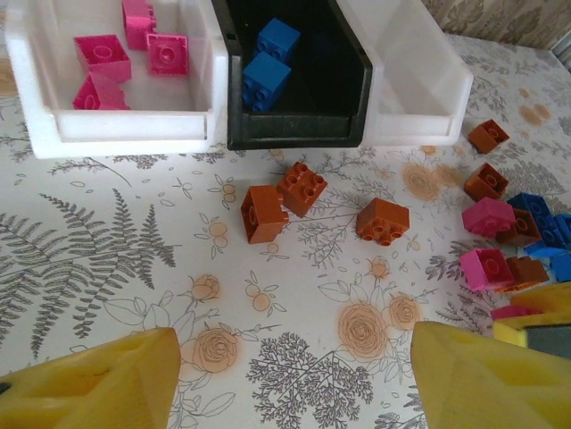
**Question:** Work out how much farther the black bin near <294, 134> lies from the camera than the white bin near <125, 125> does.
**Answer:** About 0.05 meters

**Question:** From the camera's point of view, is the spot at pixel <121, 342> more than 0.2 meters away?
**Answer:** Nope

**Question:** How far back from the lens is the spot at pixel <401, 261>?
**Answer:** About 0.30 meters

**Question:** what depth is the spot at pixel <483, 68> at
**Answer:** About 0.53 meters

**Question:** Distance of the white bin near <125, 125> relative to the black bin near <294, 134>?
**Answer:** About 0.12 meters

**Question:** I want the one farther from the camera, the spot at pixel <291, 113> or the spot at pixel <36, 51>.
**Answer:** The spot at pixel <291, 113>

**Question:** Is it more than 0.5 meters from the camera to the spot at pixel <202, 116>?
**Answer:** Nope

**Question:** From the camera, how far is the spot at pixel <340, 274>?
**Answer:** About 0.27 meters

